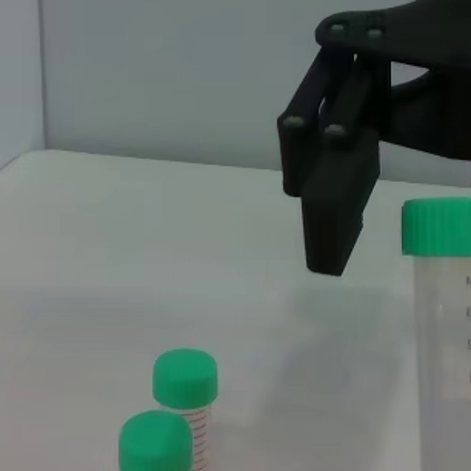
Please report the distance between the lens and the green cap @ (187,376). about 29.6 centimetres
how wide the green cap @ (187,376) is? about 1.9 centimetres
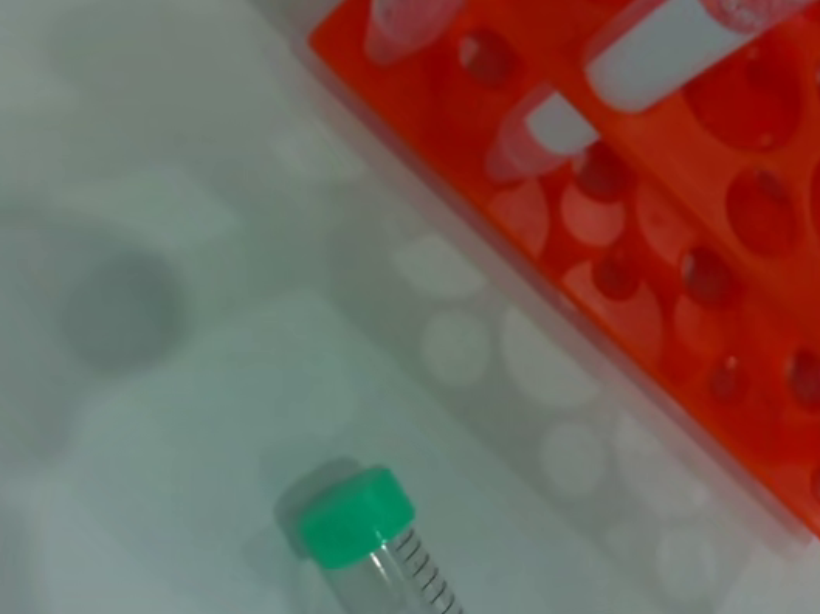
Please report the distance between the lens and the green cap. about 17.2 centimetres
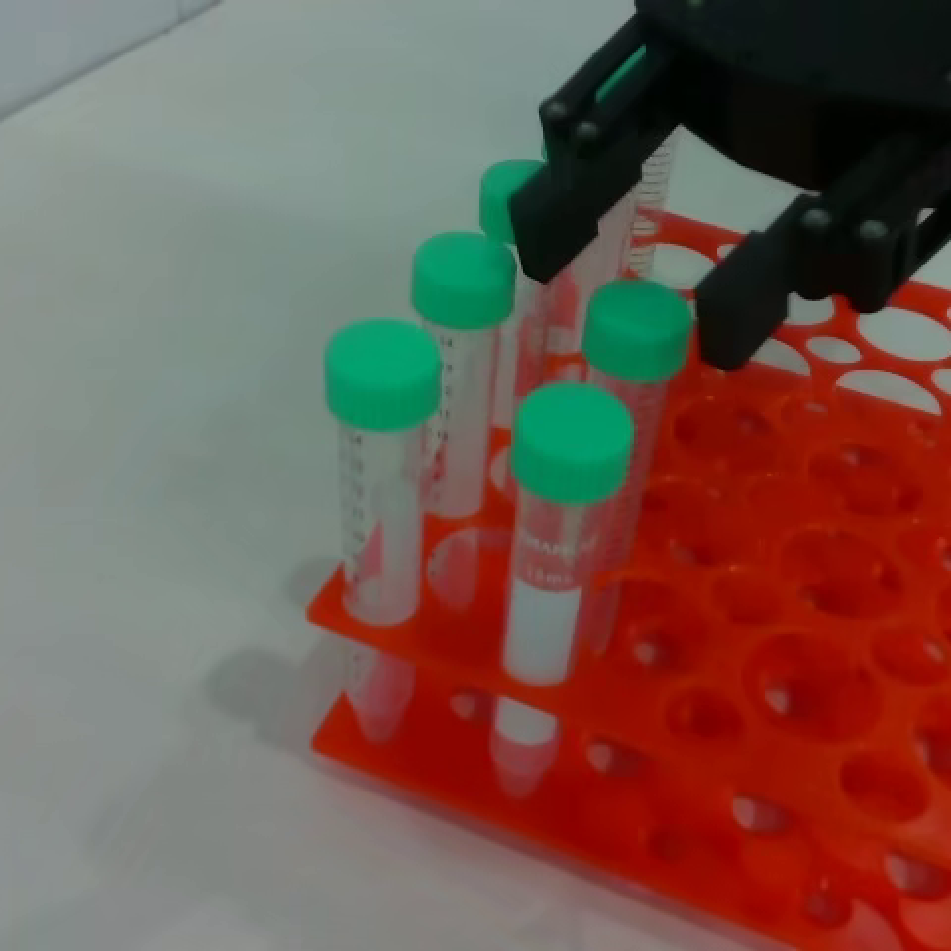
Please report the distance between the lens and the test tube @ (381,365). about 21.2 centimetres
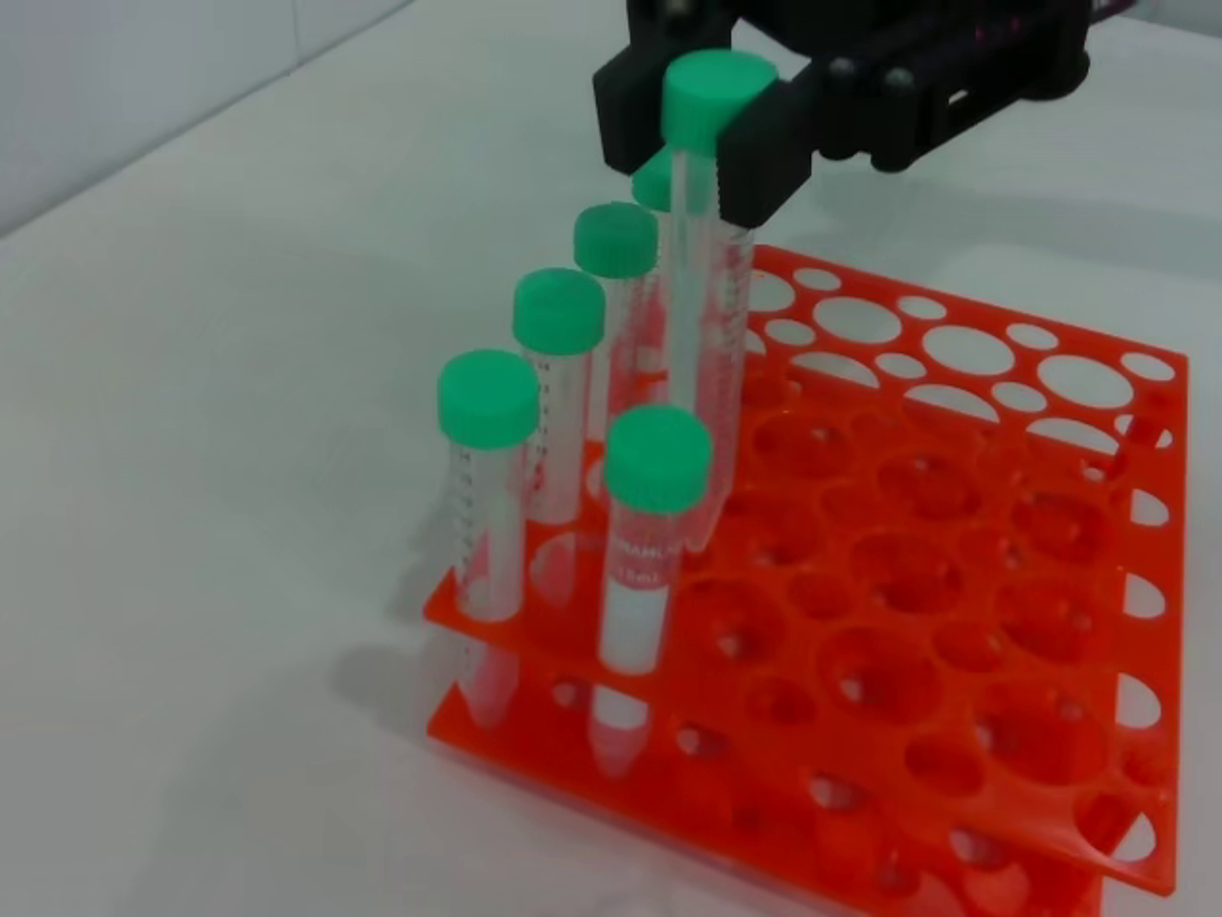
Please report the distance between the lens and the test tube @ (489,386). about 23.2 centimetres
